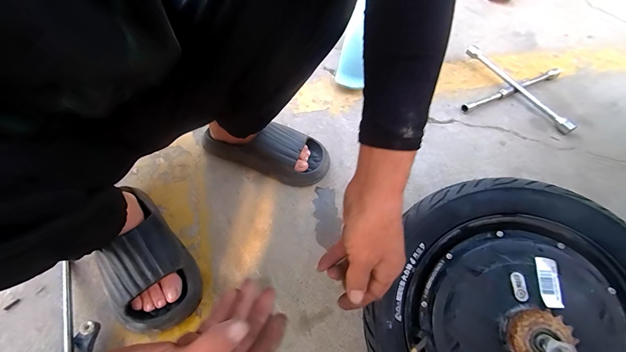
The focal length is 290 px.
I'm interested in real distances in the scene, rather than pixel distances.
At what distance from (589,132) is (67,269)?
3.755 ft

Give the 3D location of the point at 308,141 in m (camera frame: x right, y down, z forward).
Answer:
(-0.010, -0.074, 0.634)

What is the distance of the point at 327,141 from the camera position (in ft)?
2.237

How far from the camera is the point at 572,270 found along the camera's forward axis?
13.33 inches

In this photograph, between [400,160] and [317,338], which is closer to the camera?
[400,160]

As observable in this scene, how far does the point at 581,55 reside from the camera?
0.923 metres

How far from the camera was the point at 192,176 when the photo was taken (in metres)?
0.619

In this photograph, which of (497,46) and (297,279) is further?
(497,46)

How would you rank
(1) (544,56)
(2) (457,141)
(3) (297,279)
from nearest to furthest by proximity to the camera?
(3) (297,279)
(2) (457,141)
(1) (544,56)

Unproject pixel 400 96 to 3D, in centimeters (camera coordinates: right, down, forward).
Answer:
(7.6, -7.0, 25.6)

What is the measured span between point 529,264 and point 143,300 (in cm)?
52.9

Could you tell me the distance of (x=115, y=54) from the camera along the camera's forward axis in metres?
0.227

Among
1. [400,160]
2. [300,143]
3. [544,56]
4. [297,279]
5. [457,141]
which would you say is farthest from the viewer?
[544,56]

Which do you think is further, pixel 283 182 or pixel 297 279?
pixel 283 182

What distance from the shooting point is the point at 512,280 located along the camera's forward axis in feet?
1.122

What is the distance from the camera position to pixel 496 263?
35.1 centimetres

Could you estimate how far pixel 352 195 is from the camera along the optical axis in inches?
11.72

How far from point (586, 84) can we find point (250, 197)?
979 millimetres

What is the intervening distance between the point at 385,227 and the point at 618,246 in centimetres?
29.6

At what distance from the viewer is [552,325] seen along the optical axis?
30.4 cm

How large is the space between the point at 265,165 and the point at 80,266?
0.362 m

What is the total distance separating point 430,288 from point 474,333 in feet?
0.211

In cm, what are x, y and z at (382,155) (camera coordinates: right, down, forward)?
(6.4, -1.9, 26.9)
